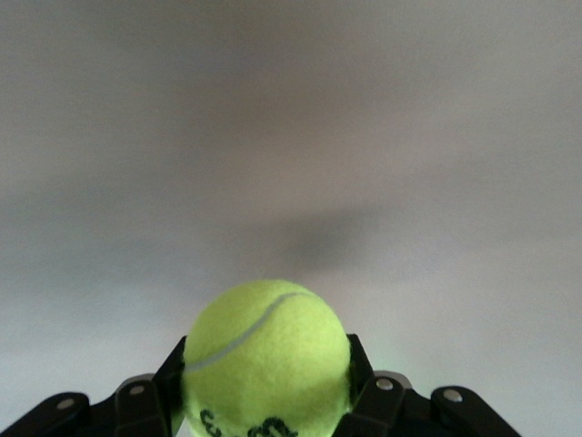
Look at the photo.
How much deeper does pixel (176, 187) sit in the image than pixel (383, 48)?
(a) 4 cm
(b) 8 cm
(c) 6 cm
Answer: (a)
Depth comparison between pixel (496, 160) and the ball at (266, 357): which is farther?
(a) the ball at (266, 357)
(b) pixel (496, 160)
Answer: (b)
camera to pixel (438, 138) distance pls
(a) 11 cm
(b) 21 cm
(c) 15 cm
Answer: (c)
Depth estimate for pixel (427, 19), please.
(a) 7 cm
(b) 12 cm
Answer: (b)
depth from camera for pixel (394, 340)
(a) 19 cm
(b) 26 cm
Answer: (b)
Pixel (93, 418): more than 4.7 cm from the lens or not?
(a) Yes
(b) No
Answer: (a)
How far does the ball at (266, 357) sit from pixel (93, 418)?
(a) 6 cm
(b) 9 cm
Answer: (a)
